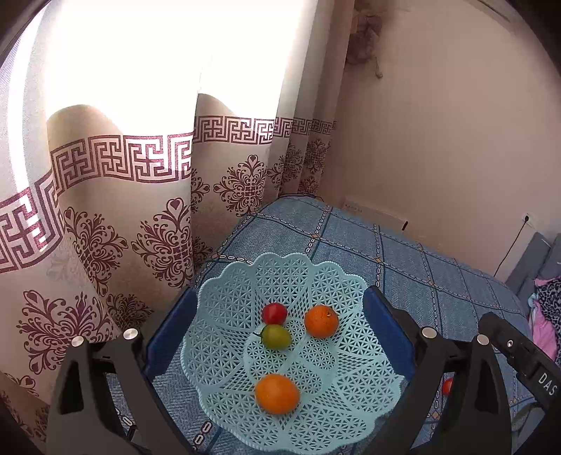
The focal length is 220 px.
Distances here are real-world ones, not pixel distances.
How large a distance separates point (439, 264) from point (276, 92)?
52.4 centimetres

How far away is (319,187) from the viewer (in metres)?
1.288

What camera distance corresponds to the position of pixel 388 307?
0.088 m

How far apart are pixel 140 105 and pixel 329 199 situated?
1238mm

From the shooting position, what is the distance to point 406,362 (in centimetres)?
6.1

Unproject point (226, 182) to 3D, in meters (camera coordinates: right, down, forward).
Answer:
(-0.102, -0.094, 0.416)

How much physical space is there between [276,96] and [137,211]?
32.0 cm

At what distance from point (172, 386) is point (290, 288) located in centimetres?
18.1

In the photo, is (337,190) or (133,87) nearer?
(133,87)

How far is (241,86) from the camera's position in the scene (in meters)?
0.318

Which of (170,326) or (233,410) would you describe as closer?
(170,326)

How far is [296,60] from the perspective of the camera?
15.45 inches

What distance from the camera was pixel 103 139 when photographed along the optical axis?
160 millimetres

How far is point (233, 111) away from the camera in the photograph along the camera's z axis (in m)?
0.339

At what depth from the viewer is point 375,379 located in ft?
0.540

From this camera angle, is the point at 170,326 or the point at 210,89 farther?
the point at 210,89

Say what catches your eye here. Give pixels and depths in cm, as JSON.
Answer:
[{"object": "orange", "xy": [321, 321], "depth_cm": 21.6}, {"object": "basket", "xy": [315, 280], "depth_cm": 26.5}]

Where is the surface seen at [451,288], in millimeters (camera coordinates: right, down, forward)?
(373, 126, 341)
